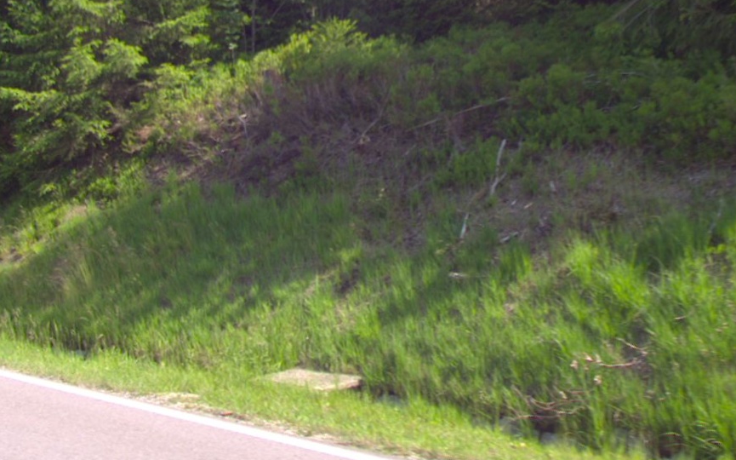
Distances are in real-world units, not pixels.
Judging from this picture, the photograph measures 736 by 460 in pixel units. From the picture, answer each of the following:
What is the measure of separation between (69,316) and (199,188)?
269 cm

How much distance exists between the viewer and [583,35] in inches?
505

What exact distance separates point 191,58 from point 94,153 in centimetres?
245

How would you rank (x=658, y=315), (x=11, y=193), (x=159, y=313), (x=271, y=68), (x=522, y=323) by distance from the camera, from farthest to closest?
1. (x=11, y=193)
2. (x=271, y=68)
3. (x=159, y=313)
4. (x=522, y=323)
5. (x=658, y=315)

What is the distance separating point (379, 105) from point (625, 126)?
11.4 ft

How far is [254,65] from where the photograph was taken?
15.0 metres

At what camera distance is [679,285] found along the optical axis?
759cm

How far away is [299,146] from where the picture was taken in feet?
39.5

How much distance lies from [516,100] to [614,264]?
302 cm

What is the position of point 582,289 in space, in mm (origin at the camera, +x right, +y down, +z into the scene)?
(1959, 524, 8170)

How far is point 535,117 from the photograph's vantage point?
33.8 ft

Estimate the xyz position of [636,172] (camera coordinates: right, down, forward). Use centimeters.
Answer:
(277, -59, 923)

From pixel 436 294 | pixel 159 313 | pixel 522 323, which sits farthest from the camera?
pixel 159 313

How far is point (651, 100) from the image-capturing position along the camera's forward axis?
9.75 m

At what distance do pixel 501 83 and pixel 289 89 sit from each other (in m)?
3.18

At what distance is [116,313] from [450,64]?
5.52 meters

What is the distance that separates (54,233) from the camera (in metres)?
13.4

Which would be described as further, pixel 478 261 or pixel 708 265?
pixel 478 261

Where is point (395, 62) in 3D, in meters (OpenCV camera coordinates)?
(0.36, -2.32, 12.14)

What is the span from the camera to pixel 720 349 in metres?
6.95

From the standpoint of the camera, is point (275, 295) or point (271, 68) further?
point (271, 68)

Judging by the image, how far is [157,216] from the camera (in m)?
12.5

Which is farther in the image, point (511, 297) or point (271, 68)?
point (271, 68)
